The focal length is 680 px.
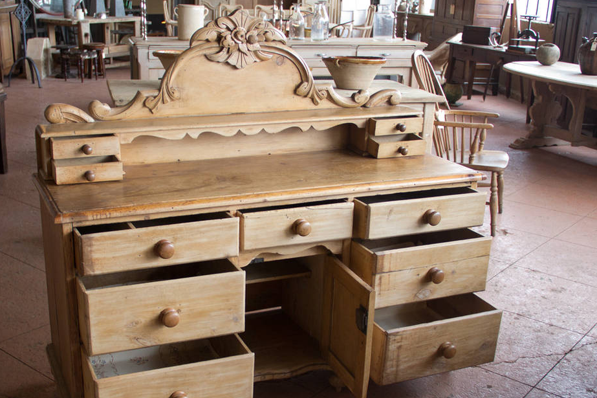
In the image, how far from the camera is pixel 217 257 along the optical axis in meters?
2.02

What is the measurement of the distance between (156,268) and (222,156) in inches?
19.4

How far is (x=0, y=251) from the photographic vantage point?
3683 millimetres

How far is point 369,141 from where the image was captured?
8.48ft

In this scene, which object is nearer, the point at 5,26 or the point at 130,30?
the point at 5,26

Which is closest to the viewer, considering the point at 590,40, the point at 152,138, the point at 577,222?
the point at 152,138

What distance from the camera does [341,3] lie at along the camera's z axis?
10.8 meters

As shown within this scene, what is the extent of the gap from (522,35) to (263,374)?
22.8 feet

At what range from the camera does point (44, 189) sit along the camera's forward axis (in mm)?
2090

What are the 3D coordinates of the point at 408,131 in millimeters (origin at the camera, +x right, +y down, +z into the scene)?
(417, -254, 2618)

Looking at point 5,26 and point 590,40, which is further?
point 5,26

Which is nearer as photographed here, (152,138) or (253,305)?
(152,138)

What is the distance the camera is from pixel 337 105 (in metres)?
2.56

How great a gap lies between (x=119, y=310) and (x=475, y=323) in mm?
1207

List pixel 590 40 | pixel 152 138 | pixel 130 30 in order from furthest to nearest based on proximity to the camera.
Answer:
1. pixel 130 30
2. pixel 590 40
3. pixel 152 138

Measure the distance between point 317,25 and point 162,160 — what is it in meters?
3.16

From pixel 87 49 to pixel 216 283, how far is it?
8483 mm

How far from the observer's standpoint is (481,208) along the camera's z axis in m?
2.39

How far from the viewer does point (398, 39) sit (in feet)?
18.6

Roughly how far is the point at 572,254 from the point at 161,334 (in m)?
2.77

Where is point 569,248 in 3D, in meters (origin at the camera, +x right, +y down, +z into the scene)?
(1.59, 0.29, 4.03)

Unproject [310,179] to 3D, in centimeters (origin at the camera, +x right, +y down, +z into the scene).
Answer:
(4, -6, 228)

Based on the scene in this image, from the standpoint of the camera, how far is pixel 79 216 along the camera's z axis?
1.88m
